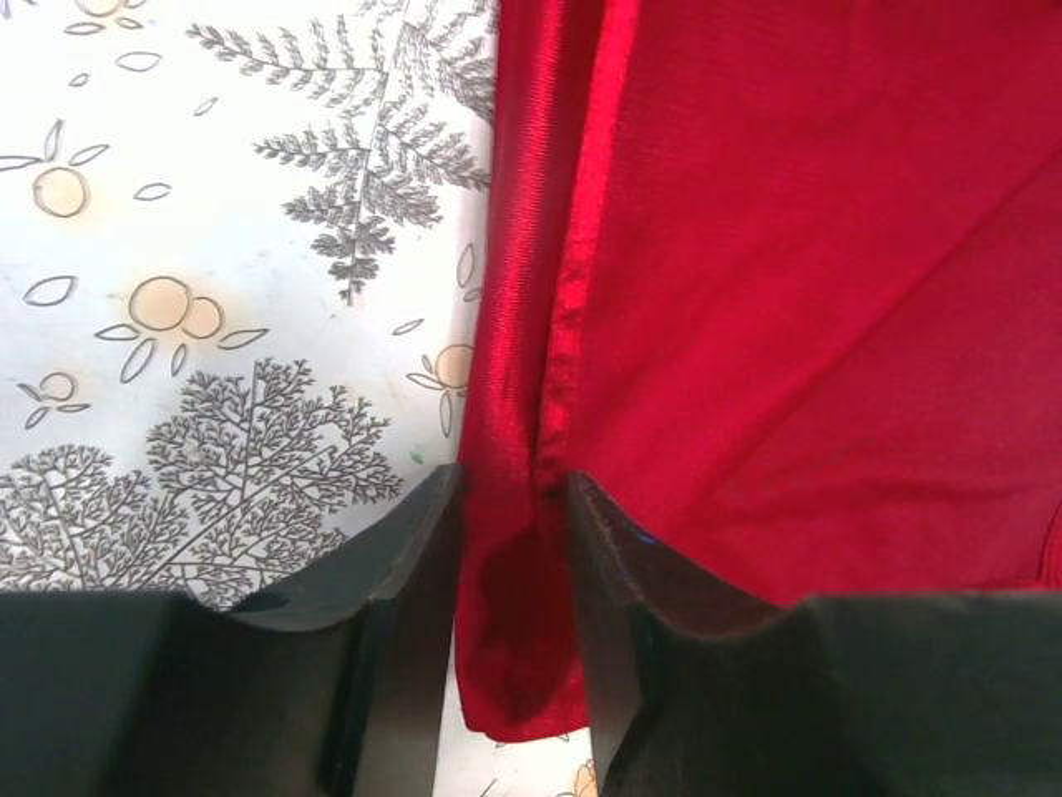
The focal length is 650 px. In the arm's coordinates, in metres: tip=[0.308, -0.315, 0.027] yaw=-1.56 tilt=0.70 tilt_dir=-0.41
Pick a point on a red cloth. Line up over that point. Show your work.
Red cloth: pixel (787, 332)
Where the gripper would land: (511, 483)
Offset right in the image ~ 0.075 m
Offset up in the image ~ 0.031 m
Image right, in the arm's axes = (cos(yaw), sin(yaw)) = (cos(-1.56), sin(-1.56)) = (0.011, -1.000)
Image up, in the arm's axes = (-sin(yaw), cos(yaw)) = (1.000, 0.011)
Move = offset right * image right + offset up * image up = 0.075 * (0.011, -1.000) + 0.031 * (1.000, 0.011) = (0.032, -0.075) m
Goal = tip + move = (0.308, -0.315) + (0.032, -0.075) = (0.340, -0.390) m
Distance to move = sqrt(0.032**2 + (-0.075)**2) = 0.082 m
Lined up before the move (within 0.02 m)? 0.082 >= 0.02, so no
